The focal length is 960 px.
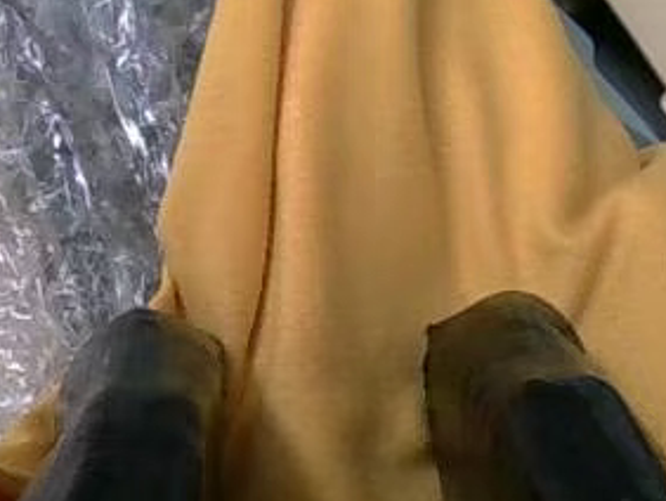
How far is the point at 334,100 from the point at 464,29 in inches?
0.92

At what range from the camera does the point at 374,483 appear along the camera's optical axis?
0.091 metres

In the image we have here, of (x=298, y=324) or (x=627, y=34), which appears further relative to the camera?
(x=627, y=34)

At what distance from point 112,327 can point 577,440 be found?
0.146 ft

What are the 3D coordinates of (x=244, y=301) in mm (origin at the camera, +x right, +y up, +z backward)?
(-9, -5, -98)

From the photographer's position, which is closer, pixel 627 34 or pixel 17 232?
pixel 17 232

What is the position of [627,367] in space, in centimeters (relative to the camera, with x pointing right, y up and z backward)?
(3.1, -1.2, -10.3)

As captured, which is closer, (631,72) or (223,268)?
(223,268)

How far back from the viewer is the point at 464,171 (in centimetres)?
11.3

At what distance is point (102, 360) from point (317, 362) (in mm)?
22

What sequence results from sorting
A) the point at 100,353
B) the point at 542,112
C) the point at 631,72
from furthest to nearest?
the point at 631,72
the point at 542,112
the point at 100,353

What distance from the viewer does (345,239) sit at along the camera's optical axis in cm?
10.2

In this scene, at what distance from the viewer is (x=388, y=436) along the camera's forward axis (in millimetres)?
94

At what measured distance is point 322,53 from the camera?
4.33 inches

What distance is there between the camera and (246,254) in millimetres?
100

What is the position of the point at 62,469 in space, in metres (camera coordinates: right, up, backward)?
(-0.020, -0.016, -0.068)

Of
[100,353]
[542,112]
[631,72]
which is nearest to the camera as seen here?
[100,353]

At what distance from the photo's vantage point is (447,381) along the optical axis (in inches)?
3.61

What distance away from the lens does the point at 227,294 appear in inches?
3.84

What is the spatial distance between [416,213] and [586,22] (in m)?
0.404

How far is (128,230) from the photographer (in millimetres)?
115

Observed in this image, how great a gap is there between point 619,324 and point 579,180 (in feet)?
0.059

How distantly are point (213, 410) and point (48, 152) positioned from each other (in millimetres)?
49
